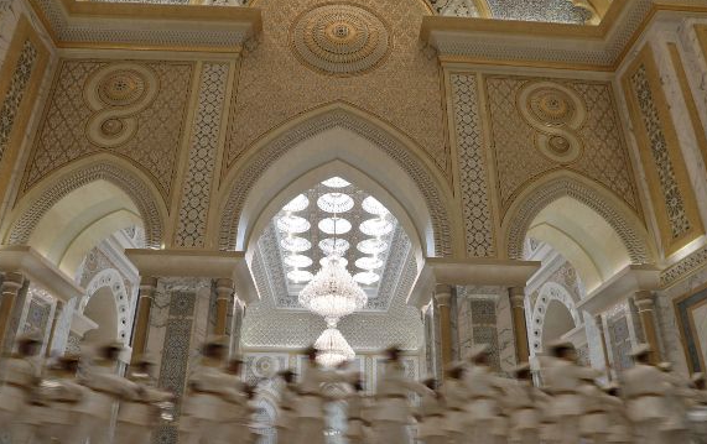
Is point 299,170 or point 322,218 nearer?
point 299,170

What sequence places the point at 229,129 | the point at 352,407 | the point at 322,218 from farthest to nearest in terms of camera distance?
the point at 322,218
the point at 229,129
the point at 352,407

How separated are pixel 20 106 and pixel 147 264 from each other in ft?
8.23

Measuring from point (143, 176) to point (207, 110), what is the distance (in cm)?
115

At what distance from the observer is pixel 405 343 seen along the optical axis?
13.4m

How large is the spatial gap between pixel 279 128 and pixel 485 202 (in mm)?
2635

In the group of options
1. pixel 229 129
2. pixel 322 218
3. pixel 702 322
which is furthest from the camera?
pixel 322 218

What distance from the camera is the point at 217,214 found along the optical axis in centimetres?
650

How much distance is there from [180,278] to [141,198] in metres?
1.14

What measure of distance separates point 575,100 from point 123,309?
8.06 metres

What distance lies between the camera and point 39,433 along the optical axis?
347 cm

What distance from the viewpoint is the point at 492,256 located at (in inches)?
255

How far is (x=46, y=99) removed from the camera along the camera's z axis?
7.13 m

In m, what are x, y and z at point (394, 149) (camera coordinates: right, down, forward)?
(0.50, -0.89, 7.20)

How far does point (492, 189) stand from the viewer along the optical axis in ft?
22.6

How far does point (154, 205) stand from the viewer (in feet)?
21.4

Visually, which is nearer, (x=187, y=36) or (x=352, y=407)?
(x=352, y=407)

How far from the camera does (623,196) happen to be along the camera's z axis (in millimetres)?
7101

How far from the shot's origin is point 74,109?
23.3 feet

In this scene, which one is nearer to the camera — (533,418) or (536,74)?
(533,418)

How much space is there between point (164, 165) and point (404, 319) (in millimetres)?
8357

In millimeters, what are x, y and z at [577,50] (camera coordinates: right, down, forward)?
(2934, -2251, 7859)

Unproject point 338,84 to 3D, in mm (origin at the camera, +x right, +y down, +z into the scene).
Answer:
(-198, -1771, 7580)
